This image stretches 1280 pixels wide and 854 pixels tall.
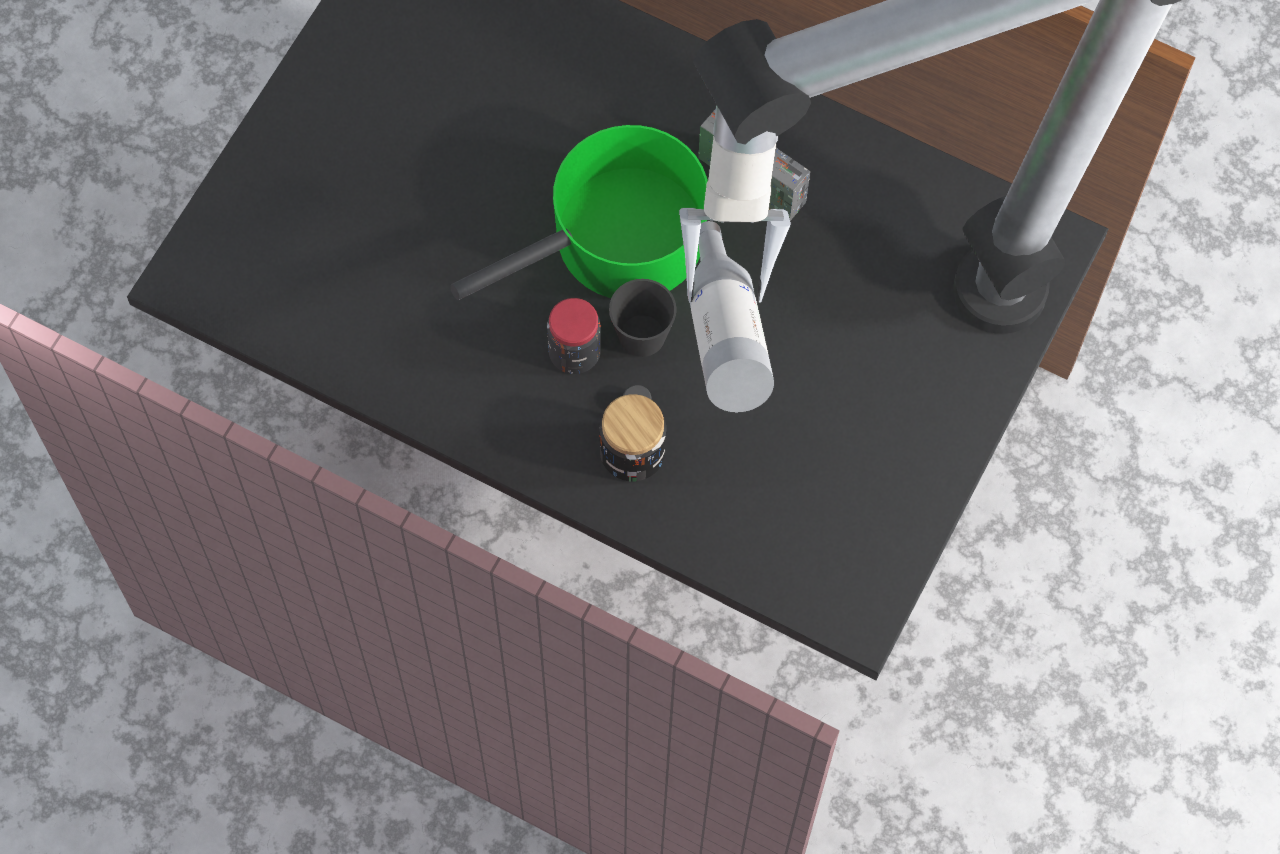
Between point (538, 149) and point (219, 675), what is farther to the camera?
point (219, 675)

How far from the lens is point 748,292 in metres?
3.199

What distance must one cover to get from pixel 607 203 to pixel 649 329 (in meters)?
0.190

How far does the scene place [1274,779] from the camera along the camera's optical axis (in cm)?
422.9

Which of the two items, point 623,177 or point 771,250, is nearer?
point 771,250

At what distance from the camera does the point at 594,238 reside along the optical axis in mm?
3659

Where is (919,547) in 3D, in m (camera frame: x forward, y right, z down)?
(3.509, 0.352, 0.152)

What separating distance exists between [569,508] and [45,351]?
69.6cm

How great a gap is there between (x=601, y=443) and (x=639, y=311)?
21.7 cm

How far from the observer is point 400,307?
3625 mm

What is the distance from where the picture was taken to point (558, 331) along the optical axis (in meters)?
3.502

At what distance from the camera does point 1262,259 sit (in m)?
4.549

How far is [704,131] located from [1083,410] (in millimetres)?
1092

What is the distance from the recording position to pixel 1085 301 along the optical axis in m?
4.201

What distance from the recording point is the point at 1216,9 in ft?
15.487

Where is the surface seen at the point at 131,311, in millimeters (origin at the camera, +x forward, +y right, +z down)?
(4499, -822, -187)

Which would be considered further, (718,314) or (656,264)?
(656,264)
